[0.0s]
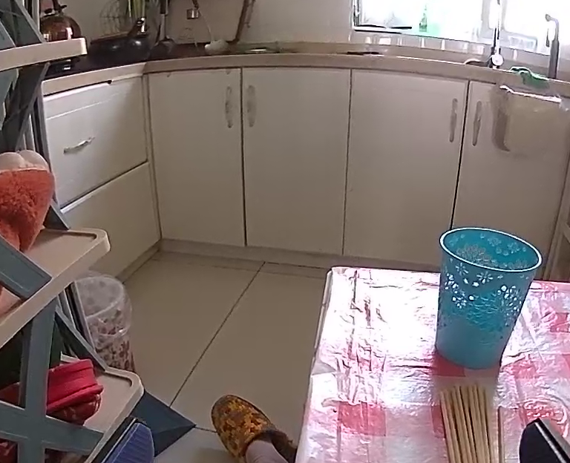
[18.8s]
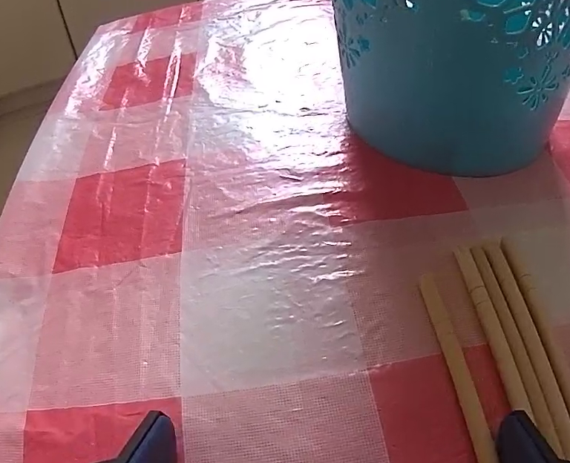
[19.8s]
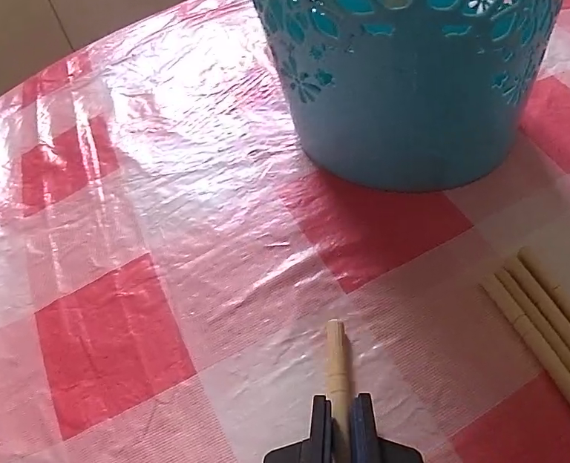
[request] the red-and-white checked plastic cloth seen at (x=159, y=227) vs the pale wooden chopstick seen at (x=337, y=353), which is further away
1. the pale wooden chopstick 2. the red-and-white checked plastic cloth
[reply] 2.
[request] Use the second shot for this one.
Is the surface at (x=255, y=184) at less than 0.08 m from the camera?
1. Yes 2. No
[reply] 2.
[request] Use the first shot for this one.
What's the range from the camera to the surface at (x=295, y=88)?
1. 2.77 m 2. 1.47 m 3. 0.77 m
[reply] 2.
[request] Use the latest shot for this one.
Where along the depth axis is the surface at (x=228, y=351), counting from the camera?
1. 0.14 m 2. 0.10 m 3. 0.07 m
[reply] 1.
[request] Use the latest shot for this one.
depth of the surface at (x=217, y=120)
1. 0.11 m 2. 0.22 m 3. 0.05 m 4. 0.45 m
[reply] 2.
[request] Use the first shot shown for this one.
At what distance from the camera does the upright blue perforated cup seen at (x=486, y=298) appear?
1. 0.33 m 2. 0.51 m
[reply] 2.
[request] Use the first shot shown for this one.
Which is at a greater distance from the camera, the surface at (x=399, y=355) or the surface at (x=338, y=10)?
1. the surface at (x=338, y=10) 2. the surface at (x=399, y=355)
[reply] 1.
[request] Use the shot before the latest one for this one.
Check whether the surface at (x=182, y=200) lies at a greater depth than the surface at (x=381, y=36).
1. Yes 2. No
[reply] 1.
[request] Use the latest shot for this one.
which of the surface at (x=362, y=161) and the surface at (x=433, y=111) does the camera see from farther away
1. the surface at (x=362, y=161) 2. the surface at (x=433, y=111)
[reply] 1.
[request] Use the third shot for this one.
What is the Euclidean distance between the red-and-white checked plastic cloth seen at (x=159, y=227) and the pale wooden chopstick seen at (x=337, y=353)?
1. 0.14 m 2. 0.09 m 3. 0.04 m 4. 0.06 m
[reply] 2.
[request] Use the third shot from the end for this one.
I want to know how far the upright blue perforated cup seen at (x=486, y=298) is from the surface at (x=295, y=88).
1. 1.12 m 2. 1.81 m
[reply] 1.
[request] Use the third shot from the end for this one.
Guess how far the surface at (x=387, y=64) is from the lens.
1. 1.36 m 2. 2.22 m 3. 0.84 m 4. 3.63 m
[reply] 1.
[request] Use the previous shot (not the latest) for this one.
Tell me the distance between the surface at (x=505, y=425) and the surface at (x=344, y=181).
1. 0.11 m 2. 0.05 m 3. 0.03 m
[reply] 1.
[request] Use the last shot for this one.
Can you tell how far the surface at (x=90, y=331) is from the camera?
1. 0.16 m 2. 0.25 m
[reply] 1.
